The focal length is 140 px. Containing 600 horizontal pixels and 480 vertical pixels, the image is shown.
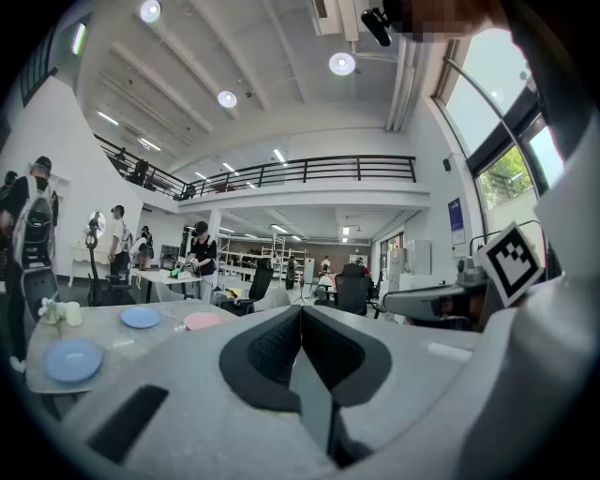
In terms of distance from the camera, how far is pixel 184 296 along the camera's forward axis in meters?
1.256

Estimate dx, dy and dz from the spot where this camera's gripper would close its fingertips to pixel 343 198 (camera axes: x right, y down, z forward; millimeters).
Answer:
(900, -815, 2737)

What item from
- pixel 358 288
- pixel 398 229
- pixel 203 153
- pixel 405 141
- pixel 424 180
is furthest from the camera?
pixel 203 153

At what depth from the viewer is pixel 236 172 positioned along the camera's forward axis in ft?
13.420

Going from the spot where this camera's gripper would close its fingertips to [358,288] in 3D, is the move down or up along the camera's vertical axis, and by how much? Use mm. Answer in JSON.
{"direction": "down", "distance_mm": 722}

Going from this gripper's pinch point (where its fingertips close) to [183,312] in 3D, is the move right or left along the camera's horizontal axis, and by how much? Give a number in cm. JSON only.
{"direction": "left", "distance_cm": 80.7}

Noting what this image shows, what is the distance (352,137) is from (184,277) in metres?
4.867

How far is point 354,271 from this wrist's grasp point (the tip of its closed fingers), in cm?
205.9

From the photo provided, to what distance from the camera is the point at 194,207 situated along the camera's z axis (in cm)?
421.2

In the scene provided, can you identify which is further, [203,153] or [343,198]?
[203,153]

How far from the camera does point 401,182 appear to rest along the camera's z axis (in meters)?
2.520

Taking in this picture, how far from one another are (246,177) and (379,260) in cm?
620.3

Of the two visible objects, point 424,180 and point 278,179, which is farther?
point 278,179

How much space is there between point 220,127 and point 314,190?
5576mm

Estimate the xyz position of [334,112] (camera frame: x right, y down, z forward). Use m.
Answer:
(1.046, -3.792, 3.491)

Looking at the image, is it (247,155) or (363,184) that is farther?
(247,155)

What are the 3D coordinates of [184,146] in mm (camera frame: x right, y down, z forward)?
(-5791, -4384, 5158)

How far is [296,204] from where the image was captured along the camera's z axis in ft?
10.240

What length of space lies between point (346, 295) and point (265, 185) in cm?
356.8

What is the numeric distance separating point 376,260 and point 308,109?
6.415 meters

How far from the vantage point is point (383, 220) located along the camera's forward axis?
4362mm

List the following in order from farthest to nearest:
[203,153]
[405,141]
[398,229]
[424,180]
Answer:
[203,153] > [398,229] > [405,141] > [424,180]

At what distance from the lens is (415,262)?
2286 mm

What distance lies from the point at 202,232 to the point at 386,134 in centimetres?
498.3

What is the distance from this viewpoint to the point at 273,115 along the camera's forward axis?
4.060 meters

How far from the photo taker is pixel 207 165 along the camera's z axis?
6154 mm

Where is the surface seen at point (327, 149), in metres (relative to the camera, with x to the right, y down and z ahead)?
(0.751, -2.342, 3.510)
